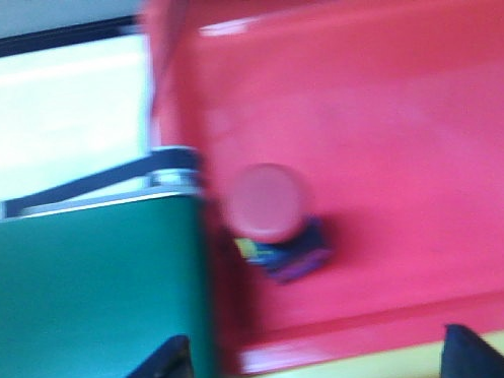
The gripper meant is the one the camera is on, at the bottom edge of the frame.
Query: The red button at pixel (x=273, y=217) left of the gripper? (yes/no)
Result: Yes
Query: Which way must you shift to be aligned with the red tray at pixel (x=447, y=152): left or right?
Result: Right
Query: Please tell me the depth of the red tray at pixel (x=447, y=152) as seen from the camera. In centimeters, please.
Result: Roughly 30.9 centimetres
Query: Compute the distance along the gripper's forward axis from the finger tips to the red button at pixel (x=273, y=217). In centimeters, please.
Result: Roughly 10.9 centimetres
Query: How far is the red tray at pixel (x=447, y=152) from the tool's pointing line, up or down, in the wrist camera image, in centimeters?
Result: 0.8 centimetres up
